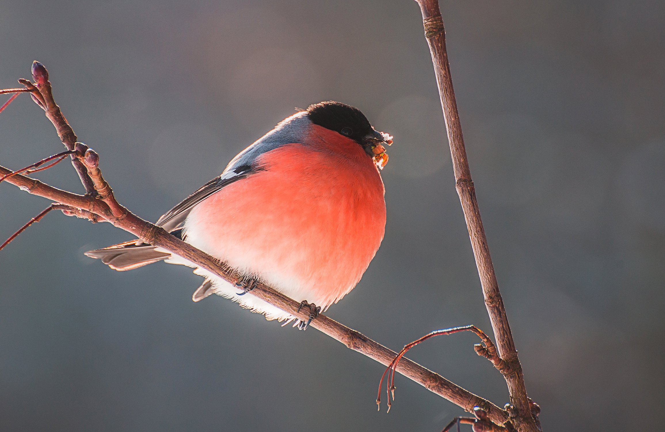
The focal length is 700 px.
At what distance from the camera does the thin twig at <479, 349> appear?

279 millimetres

